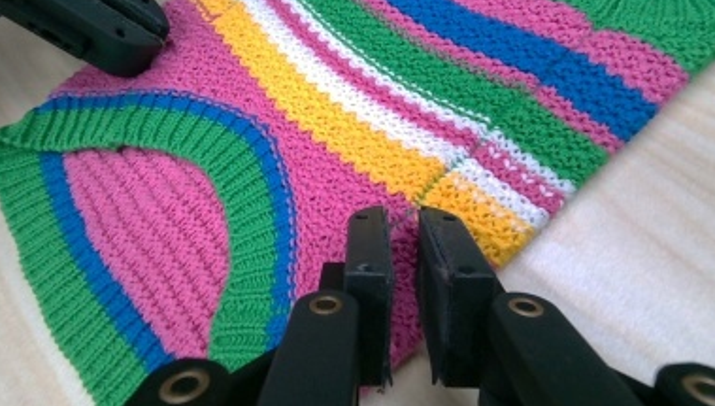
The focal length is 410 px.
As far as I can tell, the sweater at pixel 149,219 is 5.3 in from the camera.
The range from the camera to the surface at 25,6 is 5.1 in.
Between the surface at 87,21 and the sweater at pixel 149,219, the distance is 2.7 in.
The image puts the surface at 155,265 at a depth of 5.0 in.
